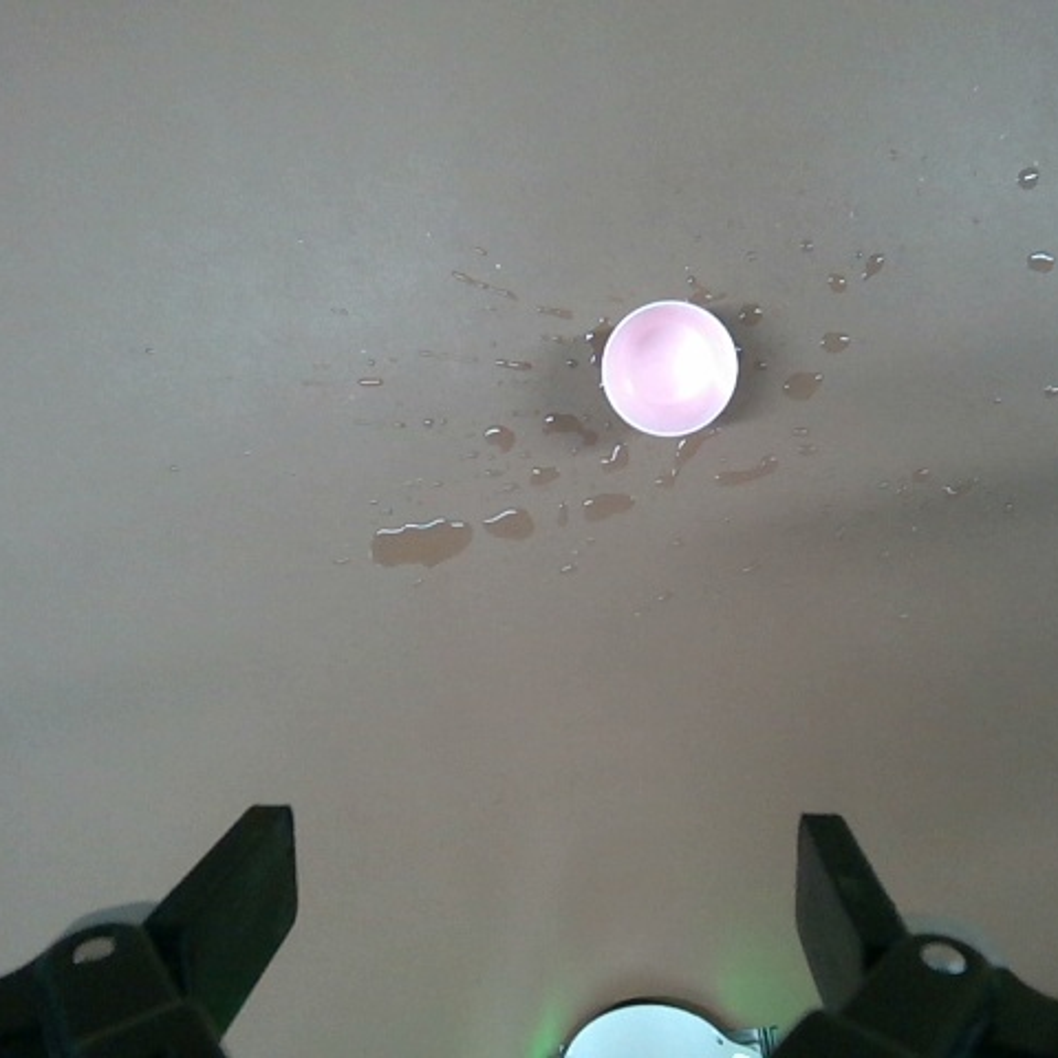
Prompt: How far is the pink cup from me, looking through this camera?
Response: 50.2 cm

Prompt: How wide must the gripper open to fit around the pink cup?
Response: 7.7 cm

